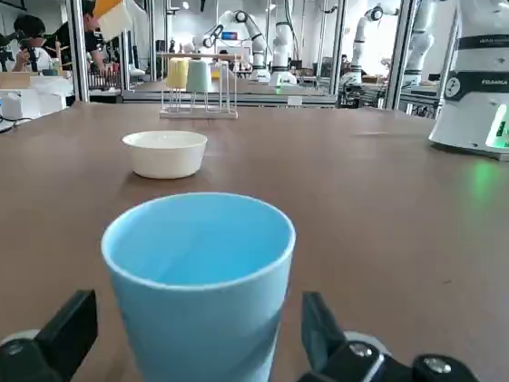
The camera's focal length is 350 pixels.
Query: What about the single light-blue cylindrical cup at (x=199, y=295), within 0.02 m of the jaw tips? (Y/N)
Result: N
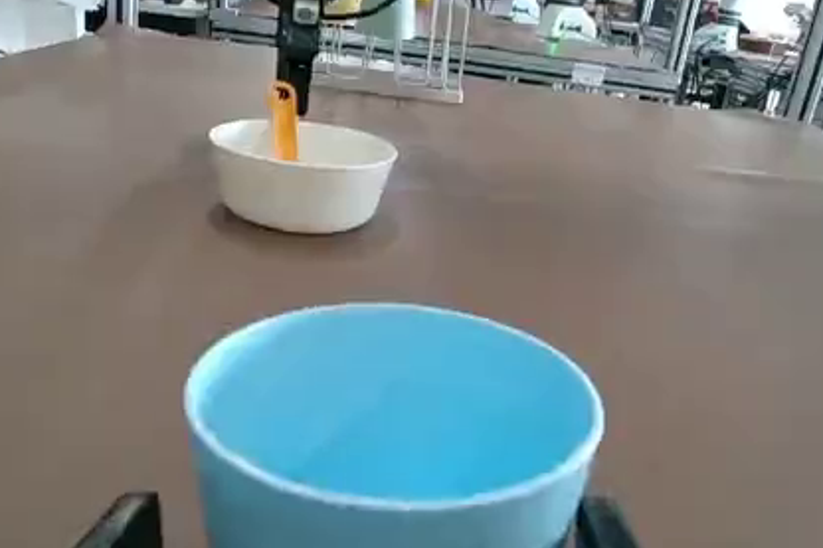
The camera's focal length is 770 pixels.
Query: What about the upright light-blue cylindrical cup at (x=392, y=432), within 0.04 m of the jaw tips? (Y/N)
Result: Y
